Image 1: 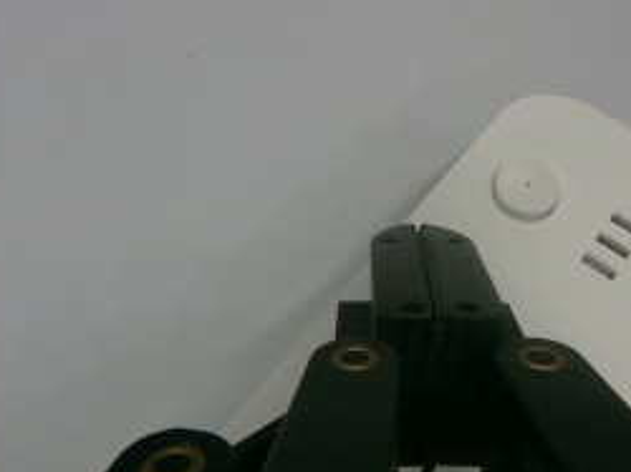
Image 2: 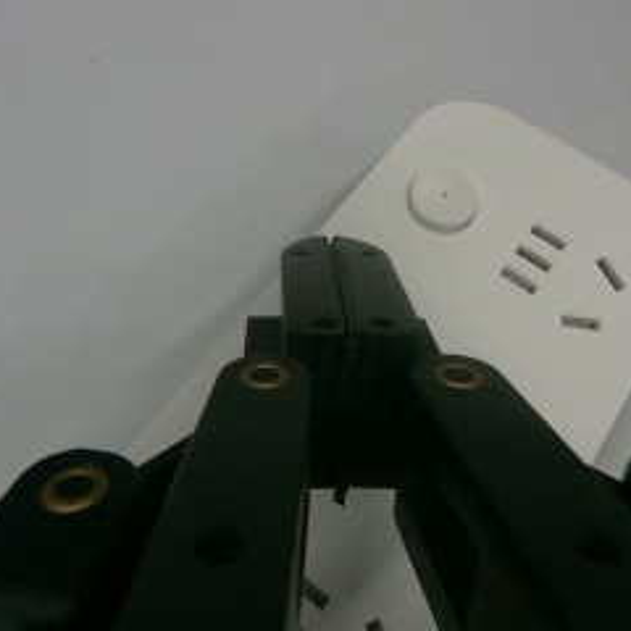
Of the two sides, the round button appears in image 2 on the right.
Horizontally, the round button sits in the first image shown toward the right.
